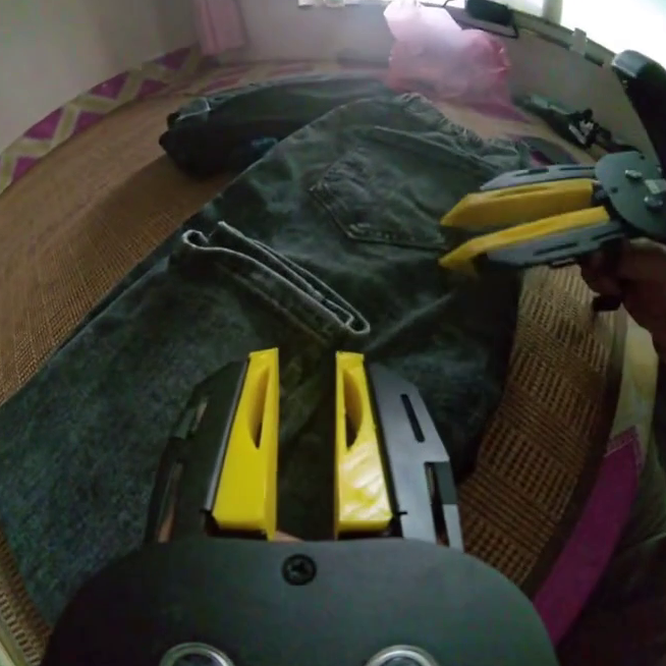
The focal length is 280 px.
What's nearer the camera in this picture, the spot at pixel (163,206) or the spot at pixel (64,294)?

spot at pixel (64,294)

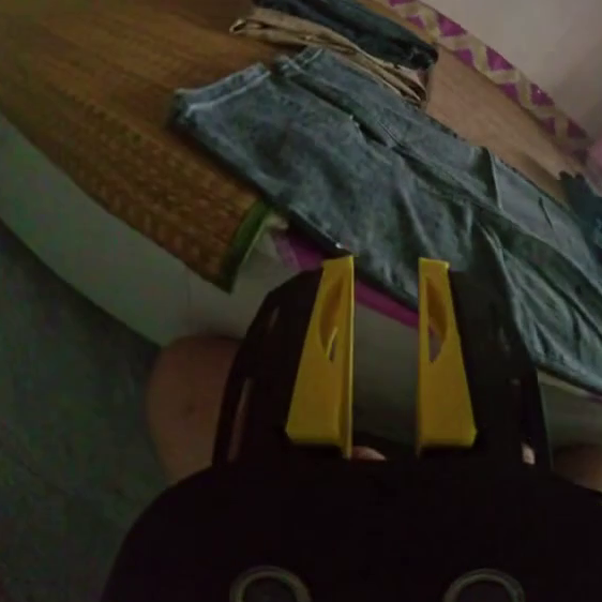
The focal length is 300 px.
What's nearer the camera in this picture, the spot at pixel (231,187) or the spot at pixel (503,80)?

spot at pixel (231,187)

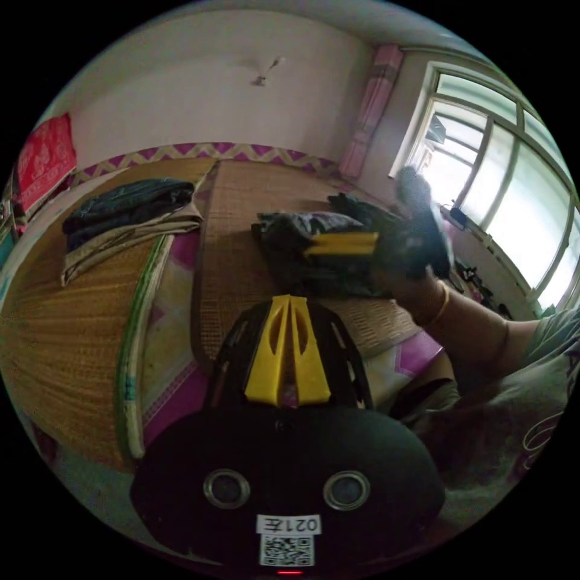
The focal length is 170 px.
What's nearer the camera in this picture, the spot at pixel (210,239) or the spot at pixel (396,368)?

spot at pixel (396,368)

